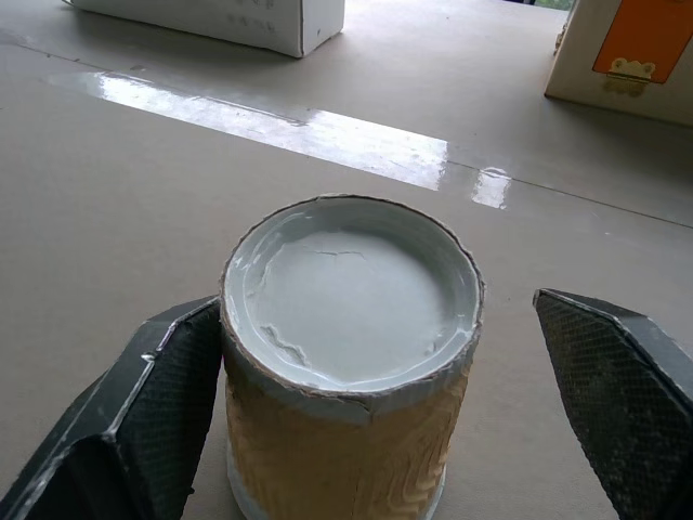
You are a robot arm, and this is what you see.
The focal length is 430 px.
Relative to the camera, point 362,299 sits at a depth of 0.09 meters.
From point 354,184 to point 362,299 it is 0.16 meters.
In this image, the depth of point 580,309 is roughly 0.08 meters.
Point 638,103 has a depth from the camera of 0.32 meters.
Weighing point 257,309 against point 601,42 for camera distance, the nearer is point 257,309.
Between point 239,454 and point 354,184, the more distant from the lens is point 354,184.
